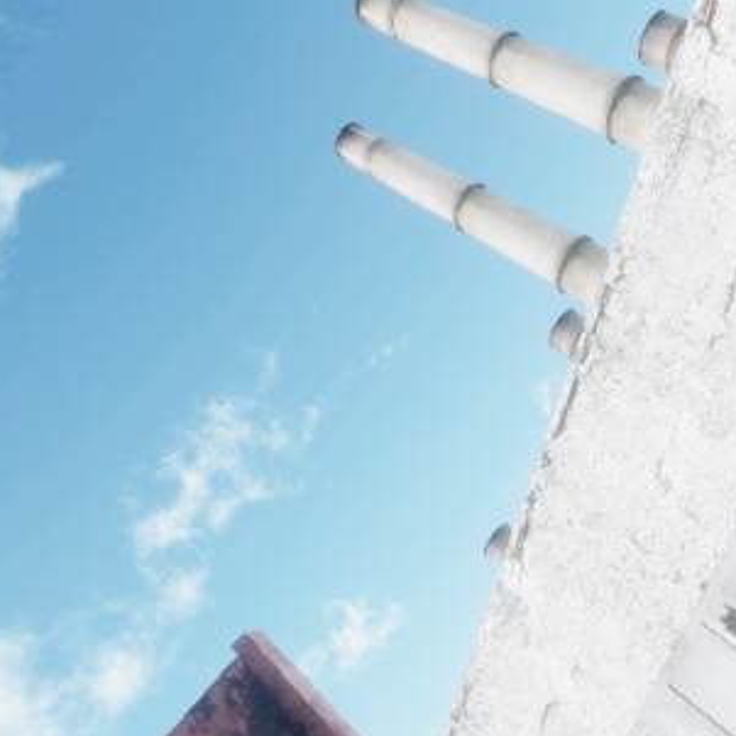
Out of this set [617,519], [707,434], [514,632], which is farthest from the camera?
[514,632]

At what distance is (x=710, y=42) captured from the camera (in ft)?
24.7

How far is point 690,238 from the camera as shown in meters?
8.37

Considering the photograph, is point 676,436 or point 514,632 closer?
point 676,436

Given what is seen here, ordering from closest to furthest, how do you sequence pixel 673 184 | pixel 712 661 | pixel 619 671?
1. pixel 673 184
2. pixel 619 671
3. pixel 712 661

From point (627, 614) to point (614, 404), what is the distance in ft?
10.4

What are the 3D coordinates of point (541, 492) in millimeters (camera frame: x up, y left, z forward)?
(-1788, -2629, 11298)

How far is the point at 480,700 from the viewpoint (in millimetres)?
13867

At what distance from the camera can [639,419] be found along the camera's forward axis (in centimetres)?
965

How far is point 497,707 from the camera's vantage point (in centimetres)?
1358

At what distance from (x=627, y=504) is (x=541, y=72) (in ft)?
80.6

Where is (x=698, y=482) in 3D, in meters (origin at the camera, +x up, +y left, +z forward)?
(-1.41, -4.16, 9.30)

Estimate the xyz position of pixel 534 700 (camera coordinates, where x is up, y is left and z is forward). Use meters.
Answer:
(-5.35, -2.83, 12.83)

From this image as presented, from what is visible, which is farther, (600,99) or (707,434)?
(600,99)

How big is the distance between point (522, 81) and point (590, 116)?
3582mm

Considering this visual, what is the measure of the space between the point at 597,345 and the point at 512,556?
13.3 feet

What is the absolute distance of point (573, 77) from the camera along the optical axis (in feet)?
96.1

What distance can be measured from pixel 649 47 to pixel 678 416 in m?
75.3

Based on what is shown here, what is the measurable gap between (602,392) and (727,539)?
236cm

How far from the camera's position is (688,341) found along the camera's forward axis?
8.79 meters

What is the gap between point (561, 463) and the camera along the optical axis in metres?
10.8

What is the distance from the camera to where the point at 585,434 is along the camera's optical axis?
10.4m

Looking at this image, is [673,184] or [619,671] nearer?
[673,184]
